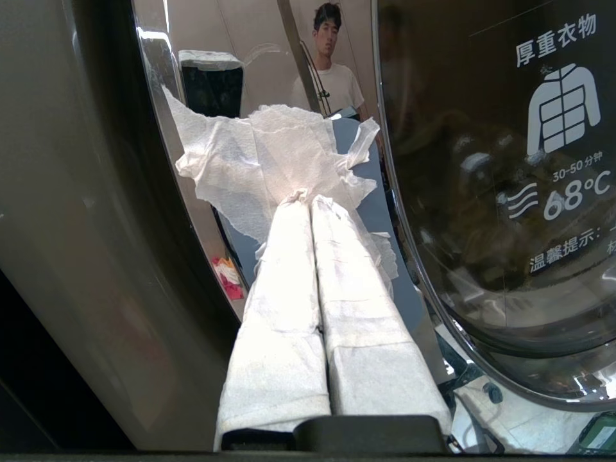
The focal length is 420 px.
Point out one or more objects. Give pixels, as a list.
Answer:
- person (334, 71)

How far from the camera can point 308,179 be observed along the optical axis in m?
0.138

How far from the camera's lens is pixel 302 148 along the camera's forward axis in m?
0.137

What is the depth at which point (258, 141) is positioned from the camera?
135mm

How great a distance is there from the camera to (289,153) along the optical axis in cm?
13.7

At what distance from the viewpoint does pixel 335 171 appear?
138mm

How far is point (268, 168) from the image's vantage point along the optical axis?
136 mm
